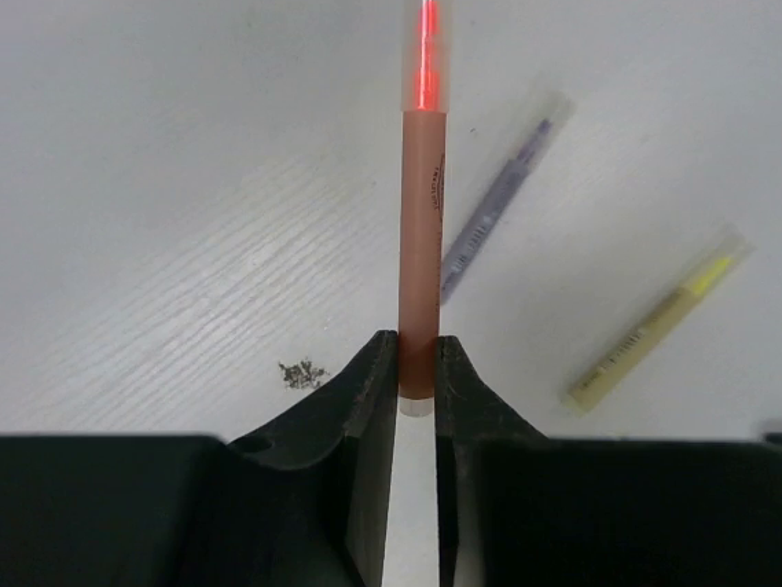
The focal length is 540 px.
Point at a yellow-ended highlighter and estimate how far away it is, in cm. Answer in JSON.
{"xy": [701, 279], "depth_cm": 25.9}
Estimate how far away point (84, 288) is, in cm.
24.4
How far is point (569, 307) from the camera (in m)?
0.26
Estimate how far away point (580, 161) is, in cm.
25.7
